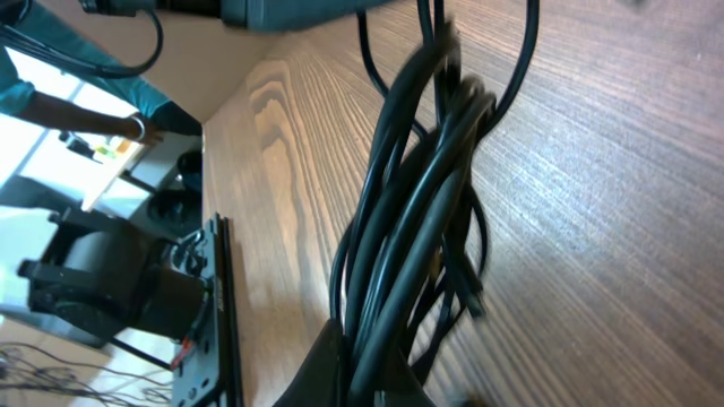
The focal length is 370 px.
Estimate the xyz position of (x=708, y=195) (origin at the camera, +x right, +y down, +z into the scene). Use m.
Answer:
(0.168, -0.004, 0.174)

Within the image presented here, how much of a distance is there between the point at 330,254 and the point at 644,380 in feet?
0.75

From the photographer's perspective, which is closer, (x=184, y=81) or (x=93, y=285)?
(x=93, y=285)

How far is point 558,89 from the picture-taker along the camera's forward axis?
0.26 metres

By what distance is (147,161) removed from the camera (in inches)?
86.79

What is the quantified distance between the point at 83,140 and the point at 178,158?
18.82 inches

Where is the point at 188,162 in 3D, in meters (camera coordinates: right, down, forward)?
(-0.971, -0.231, 2.091)

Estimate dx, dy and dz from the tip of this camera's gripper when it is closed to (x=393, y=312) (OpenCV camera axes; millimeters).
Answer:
(7, -12, -19)

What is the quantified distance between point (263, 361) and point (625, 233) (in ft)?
0.94

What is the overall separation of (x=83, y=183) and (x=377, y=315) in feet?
9.00

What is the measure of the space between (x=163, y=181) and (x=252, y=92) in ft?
6.13

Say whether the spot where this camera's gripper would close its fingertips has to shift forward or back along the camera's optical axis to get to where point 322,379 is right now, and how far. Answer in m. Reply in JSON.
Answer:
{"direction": "back", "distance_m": 0.031}

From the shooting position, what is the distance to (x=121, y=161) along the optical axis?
1.87 meters

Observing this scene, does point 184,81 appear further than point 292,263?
Yes

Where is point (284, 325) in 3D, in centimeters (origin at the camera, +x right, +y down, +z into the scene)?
(-6.6, 10.9, 32.6)

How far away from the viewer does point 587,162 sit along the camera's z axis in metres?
0.22

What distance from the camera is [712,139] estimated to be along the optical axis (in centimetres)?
18.4

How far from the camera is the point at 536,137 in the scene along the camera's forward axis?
25.0 centimetres

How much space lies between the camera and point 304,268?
1.130ft

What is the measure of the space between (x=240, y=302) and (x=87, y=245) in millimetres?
152

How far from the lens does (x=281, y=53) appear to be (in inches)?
27.30

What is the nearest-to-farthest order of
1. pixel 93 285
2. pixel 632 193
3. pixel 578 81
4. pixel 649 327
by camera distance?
pixel 649 327, pixel 632 193, pixel 578 81, pixel 93 285

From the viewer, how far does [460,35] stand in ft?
1.18

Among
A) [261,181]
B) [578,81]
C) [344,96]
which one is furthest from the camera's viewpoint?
[261,181]

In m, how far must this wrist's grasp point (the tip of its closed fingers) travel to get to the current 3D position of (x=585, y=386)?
0.14

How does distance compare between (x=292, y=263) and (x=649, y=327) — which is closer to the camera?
(x=649, y=327)

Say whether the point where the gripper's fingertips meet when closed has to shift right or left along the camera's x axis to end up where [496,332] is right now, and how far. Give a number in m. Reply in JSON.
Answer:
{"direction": "right", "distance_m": 0.078}
